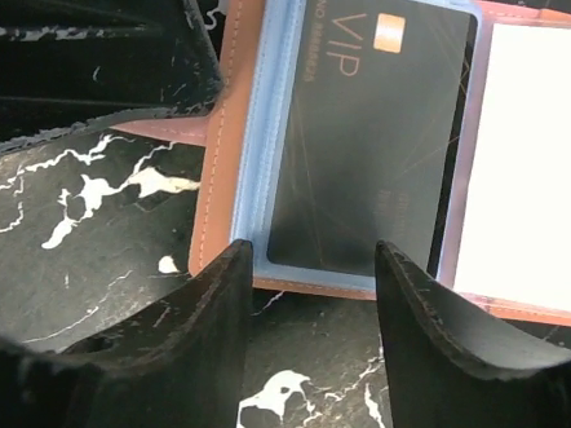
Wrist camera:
Question: pixel (67, 317) further than 34 centimeters from cam
Yes or no?
Answer: no

Question: is pixel (3, 137) closer than 7 centimeters to the camera
Yes or no?
Answer: no

Question: pixel (52, 392) vs pixel (137, 216), which is further away
Tell me briefly.
Answer: Pixel (137, 216), by depth.

Question: What's the distance from my viewpoint to pixel (249, 419)? Roughly is fine. Answer in a sentence.
Answer: I'd estimate 17 centimeters.

Question: Can you estimate how far pixel (249, 419) is from pixel (288, 53)? Roughly is fine. Answer in a sentence.
Answer: The distance is about 12 centimeters.

